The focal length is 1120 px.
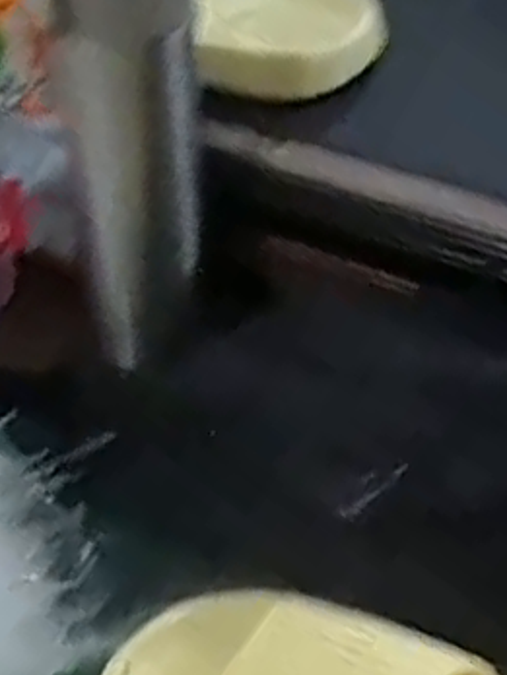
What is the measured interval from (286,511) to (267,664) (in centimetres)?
6.1

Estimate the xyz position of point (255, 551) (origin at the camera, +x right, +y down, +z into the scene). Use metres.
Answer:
(0.001, 0.086, 0.442)

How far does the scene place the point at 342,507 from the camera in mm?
439

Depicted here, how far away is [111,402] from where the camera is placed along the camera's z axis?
47.5cm

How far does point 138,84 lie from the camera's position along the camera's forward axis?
0.48 meters

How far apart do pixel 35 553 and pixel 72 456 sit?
4.4cm

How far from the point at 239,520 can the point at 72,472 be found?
79 mm

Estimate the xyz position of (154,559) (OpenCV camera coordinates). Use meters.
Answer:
(-0.041, 0.091, 0.450)

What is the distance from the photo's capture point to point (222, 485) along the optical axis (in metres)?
0.45

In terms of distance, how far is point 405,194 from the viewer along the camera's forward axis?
51.9cm

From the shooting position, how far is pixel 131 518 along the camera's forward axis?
46.0 centimetres

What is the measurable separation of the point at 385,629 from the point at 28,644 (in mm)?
145

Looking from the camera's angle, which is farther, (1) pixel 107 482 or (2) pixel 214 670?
(1) pixel 107 482

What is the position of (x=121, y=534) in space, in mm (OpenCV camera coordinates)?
(-55, 82, 459)

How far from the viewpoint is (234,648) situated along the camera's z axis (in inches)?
16.73

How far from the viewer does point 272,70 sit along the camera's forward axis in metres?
0.55

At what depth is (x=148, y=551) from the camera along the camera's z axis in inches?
17.82

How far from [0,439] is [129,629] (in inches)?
4.41

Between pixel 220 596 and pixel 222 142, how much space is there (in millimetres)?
221
